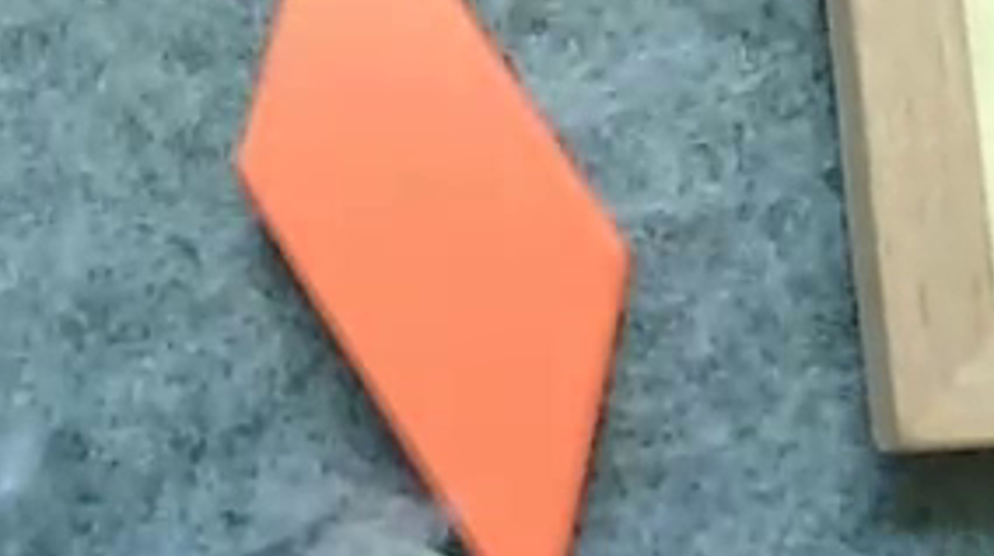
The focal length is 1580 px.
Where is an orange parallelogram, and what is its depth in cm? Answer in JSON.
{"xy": [435, 222], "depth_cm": 13.2}
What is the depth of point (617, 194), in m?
0.141
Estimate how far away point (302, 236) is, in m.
0.132
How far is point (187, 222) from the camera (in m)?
0.143
